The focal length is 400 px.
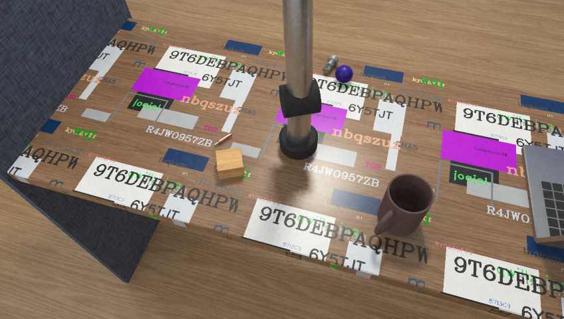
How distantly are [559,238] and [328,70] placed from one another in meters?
0.543

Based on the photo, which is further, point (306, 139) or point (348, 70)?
point (348, 70)

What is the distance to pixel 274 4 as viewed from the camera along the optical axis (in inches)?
87.98

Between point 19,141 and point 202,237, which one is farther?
point 202,237

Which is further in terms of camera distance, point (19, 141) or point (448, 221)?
point (19, 141)

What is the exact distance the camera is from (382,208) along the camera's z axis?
679 millimetres

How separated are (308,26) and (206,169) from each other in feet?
1.150

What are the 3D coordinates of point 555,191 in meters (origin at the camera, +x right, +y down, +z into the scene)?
(0.501, 0.059, 0.727)

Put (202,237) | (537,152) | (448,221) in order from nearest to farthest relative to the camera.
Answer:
(448,221) < (537,152) < (202,237)

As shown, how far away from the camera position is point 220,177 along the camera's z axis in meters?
0.763

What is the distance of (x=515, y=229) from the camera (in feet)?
2.300

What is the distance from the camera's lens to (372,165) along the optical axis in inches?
30.74

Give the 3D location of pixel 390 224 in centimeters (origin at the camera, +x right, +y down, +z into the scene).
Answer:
(18.5, 11.2, 67.9)

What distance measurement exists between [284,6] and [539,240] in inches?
22.30

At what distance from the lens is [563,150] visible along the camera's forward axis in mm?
777

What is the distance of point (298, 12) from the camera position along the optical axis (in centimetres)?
55.4

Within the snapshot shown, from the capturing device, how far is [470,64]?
6.381 feet

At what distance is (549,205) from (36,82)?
3.316 ft

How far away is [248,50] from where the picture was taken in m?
0.969

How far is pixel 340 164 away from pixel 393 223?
16.7 cm

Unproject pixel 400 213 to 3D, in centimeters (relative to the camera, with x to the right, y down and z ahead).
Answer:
(18.9, 8.6, 63.3)

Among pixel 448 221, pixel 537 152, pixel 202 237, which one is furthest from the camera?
pixel 202 237

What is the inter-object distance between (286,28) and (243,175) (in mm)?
304
